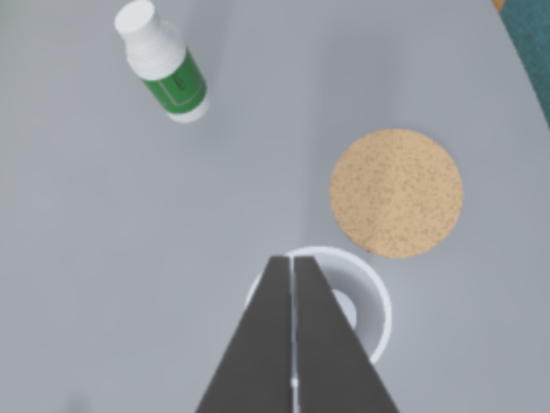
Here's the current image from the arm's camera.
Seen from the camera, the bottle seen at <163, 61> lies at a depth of 11 inches.
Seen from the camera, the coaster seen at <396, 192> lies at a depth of 12 inches.
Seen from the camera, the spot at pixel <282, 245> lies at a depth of 12 inches.
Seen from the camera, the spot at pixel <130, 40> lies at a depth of 10 inches.
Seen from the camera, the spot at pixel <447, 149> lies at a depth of 12 inches.
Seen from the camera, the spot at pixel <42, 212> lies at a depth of 14 inches.
